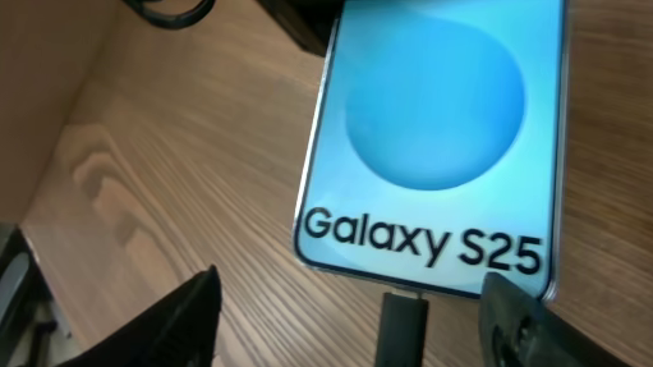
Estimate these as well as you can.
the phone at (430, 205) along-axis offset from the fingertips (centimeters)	1.8
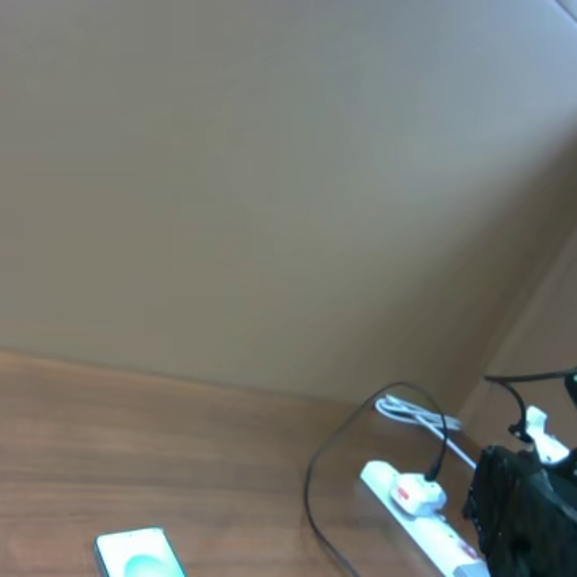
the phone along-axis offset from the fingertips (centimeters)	23.0
